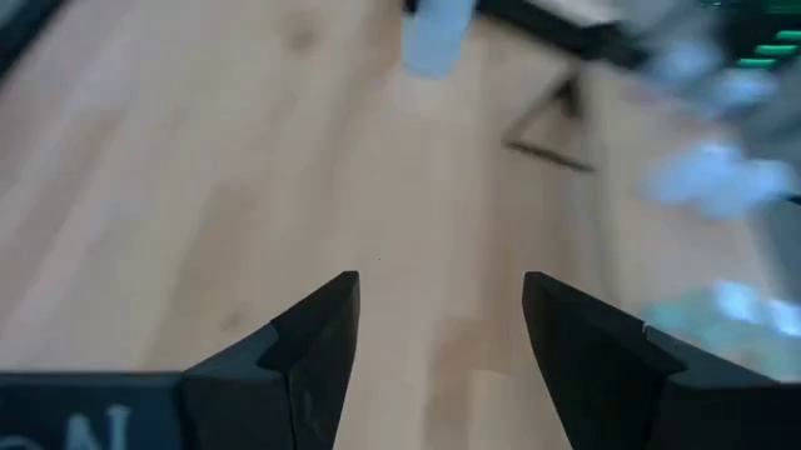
Input: vertical offset, wrist-cam image, gripper line to the white bottle near <434, 29>
(Unit: meters) Answer in a sentence.
Output: Nudge it 0.08 metres up.
